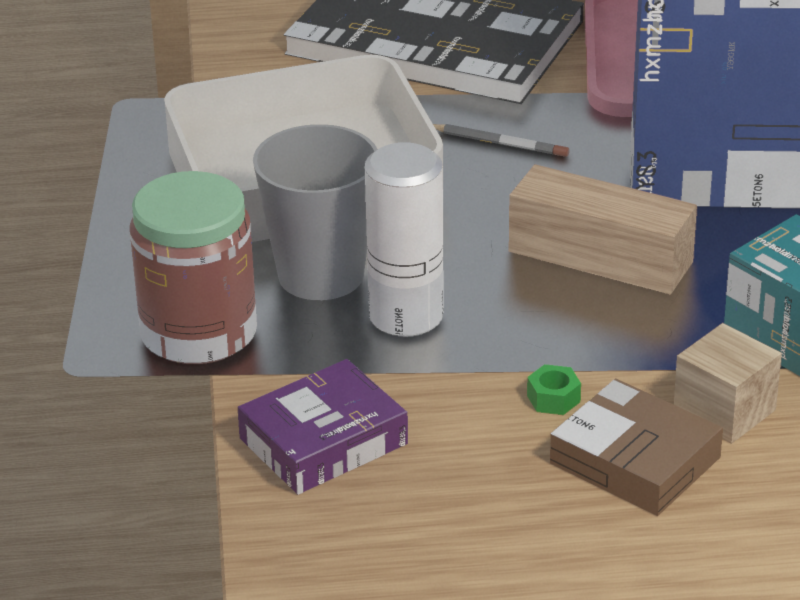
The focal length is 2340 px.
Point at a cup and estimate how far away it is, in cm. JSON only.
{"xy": [315, 220], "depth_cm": 164.0}
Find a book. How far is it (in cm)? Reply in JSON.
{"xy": [444, 39], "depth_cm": 195.6}
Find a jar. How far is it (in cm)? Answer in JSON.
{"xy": [193, 267], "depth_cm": 157.9}
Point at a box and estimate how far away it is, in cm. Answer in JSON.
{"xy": [322, 426], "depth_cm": 153.3}
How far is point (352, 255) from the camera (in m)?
1.676
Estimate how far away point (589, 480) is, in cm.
152.5
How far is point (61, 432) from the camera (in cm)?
296.0
